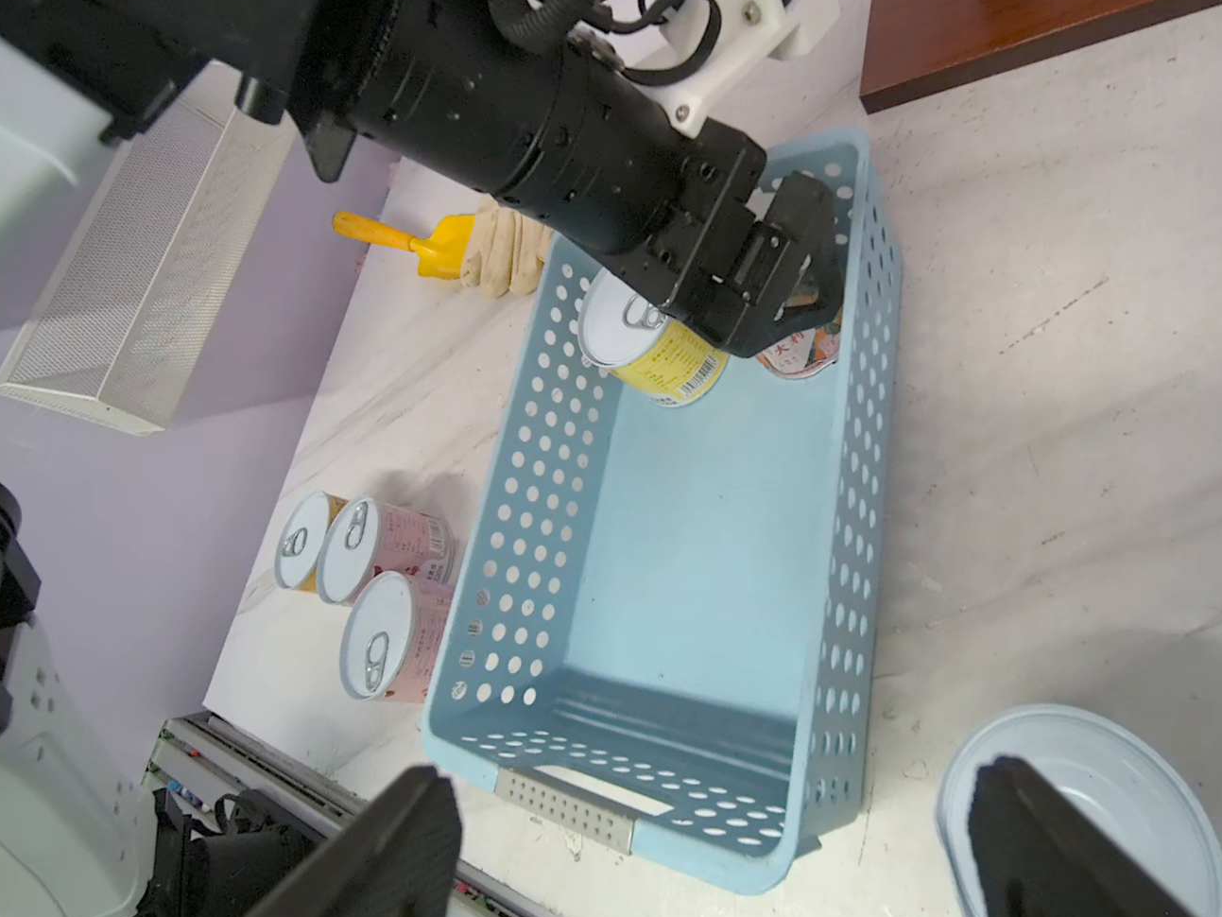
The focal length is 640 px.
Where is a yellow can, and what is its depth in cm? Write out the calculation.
Pixel: (632, 341)
Endpoints: (584, 306), (706, 392)
Apparent size = sqrt((706 - 584)**2 + (392 - 306)**2) = 149 px
True size ~ 9.0 cm
Depth = focal length * true size / apparent size = 640 * 9.0 / 149 = 38.7 cm
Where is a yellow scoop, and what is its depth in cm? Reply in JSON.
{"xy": [443, 250], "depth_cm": 64.3}
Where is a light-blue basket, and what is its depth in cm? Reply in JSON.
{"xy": [657, 652], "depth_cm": 35.6}
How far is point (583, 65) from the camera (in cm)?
20.7
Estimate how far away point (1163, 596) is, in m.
0.242
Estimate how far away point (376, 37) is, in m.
0.165
